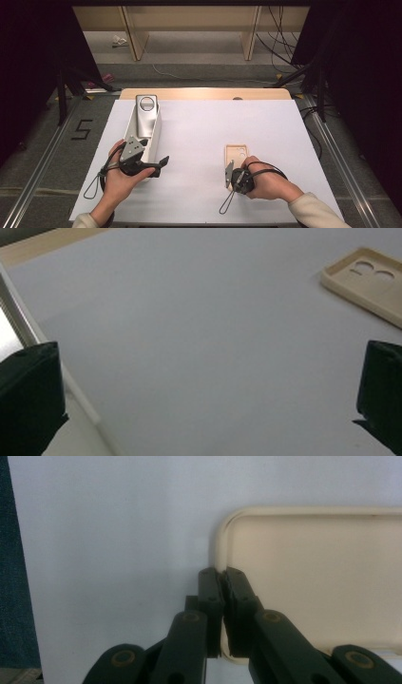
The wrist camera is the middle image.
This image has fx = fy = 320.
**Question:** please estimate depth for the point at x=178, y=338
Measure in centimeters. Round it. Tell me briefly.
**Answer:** The camera is 27 cm from the point at x=178, y=338.

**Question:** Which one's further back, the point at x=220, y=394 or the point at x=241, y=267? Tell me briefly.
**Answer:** The farther one is the point at x=241, y=267.

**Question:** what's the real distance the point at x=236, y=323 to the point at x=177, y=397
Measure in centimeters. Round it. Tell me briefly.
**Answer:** The distance is about 9 cm.

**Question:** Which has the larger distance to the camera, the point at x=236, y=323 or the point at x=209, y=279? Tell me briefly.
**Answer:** The point at x=209, y=279, I'd say.

